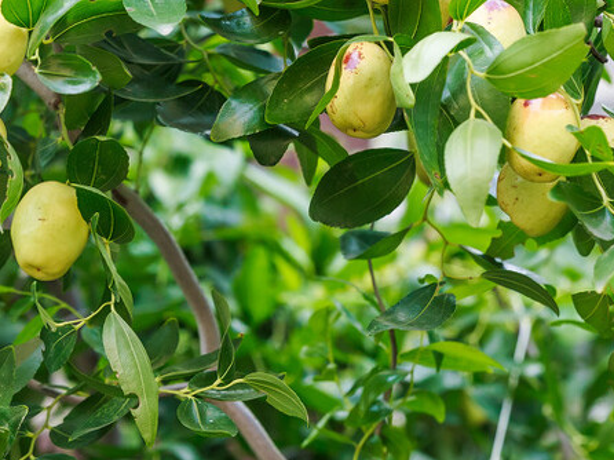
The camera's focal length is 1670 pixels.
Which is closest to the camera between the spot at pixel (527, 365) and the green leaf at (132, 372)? green leaf at (132, 372)
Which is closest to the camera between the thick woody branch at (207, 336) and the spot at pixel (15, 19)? spot at pixel (15, 19)
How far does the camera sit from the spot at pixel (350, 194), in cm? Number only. 68.3
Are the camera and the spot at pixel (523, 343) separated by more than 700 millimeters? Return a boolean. True
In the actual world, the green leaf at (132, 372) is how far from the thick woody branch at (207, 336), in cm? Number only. 19.2
